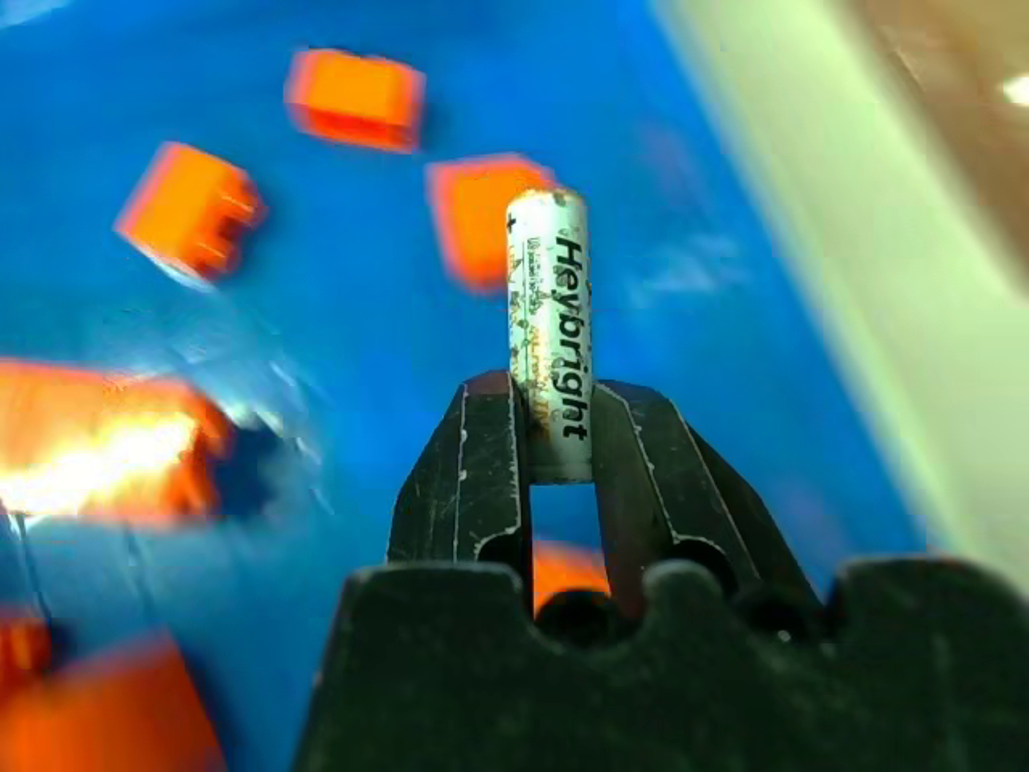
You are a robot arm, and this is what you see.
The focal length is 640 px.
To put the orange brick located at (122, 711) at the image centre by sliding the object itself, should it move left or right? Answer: right
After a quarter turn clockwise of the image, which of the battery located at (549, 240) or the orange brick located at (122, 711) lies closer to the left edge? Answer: the orange brick
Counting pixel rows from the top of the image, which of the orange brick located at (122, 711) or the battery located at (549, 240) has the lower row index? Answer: the battery
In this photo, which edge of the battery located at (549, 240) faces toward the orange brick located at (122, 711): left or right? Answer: left
